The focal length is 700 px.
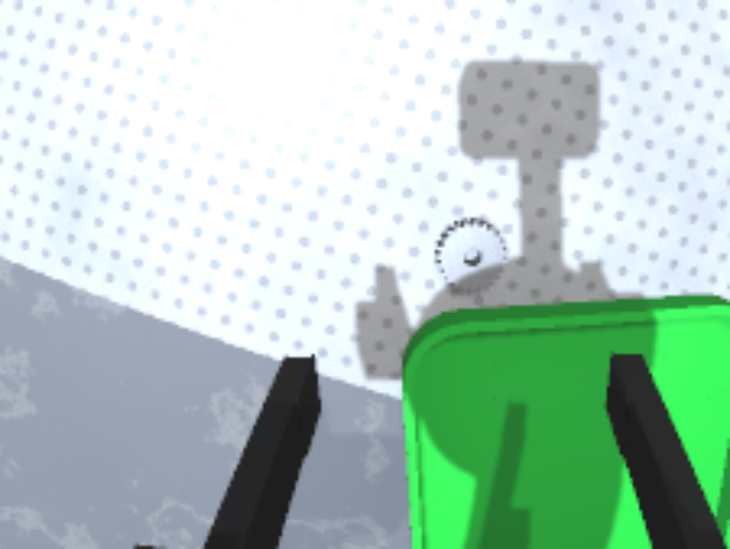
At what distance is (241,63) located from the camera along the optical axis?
10.25 inches

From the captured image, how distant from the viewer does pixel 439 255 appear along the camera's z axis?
26.8 centimetres

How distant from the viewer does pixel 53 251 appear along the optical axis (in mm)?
283

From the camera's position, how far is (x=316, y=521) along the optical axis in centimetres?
31.6

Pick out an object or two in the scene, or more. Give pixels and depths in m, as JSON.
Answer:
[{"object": "gear", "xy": [485, 258], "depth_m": 0.268}, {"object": "tray", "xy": [559, 485], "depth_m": 0.304}]

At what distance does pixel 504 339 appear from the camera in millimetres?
285

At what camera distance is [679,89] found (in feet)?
0.843

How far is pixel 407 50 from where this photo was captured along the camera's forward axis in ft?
0.844

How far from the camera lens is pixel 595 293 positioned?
0.282m
